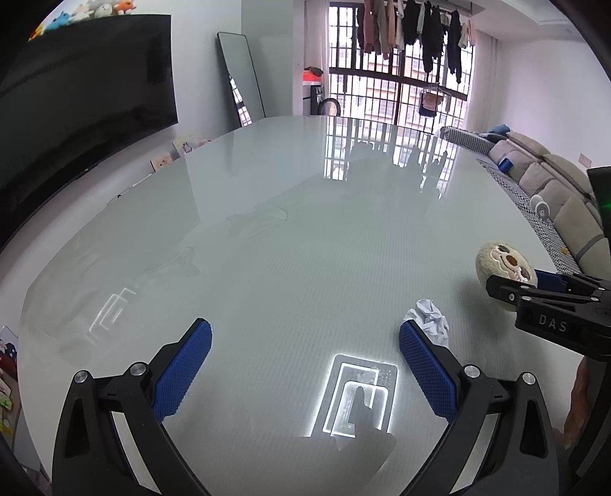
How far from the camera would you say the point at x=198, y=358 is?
It's 0.091 metres away.
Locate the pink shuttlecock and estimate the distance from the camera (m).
I can't see the pink shuttlecock here.
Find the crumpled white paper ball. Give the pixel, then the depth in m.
x=429, y=320, 0.149 metres
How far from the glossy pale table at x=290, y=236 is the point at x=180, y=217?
Somewhere around 0.167 metres.
